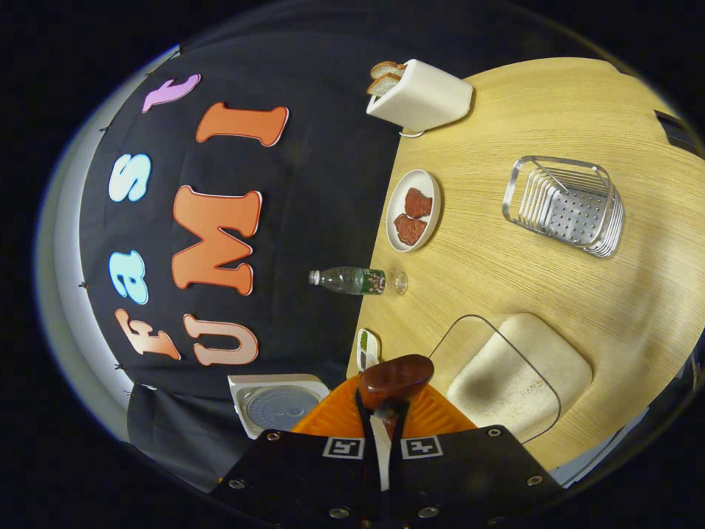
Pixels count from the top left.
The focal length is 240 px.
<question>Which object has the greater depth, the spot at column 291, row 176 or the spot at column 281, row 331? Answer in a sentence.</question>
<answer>Between the spot at column 291, row 176 and the spot at column 281, row 331, the greater distance from the camera belongs to the spot at column 281, row 331.</answer>
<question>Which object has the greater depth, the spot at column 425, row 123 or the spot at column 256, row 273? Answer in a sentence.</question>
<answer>Between the spot at column 425, row 123 and the spot at column 256, row 273, the greater distance from the camera belongs to the spot at column 256, row 273.</answer>
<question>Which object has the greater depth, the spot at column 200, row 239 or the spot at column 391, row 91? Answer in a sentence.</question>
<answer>Between the spot at column 200, row 239 and the spot at column 391, row 91, the greater distance from the camera belongs to the spot at column 200, row 239.</answer>
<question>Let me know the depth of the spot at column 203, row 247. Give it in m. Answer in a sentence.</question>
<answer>The spot at column 203, row 247 has a depth from the camera of 0.682m.</answer>
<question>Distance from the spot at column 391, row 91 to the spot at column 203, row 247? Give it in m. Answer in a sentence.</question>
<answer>As the crow flies, the spot at column 203, row 247 to the spot at column 391, row 91 is 0.734m.</answer>
